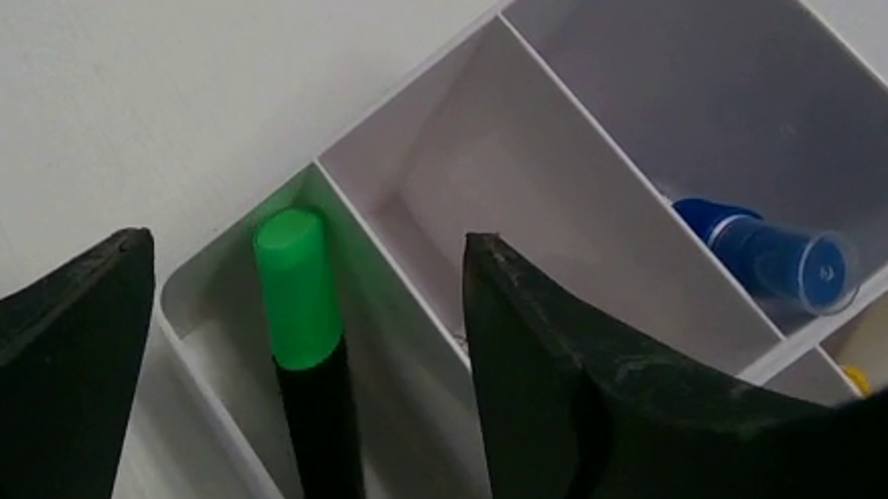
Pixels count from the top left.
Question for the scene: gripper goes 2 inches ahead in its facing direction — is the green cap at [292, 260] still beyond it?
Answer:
No
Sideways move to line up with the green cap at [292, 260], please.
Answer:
Left: 0.2 inches
